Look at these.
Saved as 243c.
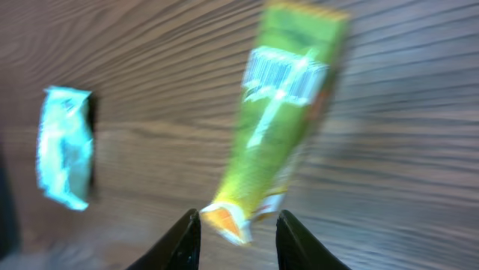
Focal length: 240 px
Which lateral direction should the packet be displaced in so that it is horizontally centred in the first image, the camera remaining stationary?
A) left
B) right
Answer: B
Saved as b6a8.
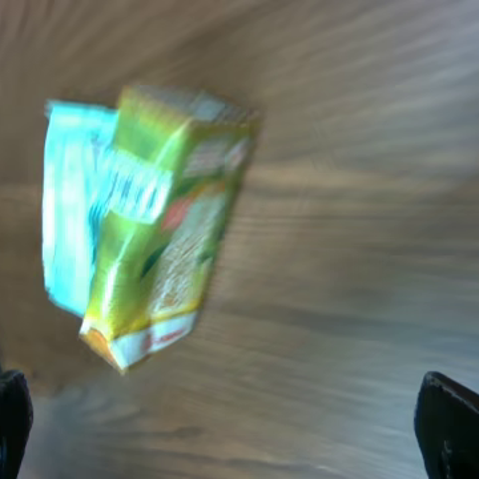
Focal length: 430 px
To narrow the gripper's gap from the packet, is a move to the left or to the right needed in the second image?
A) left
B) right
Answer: A
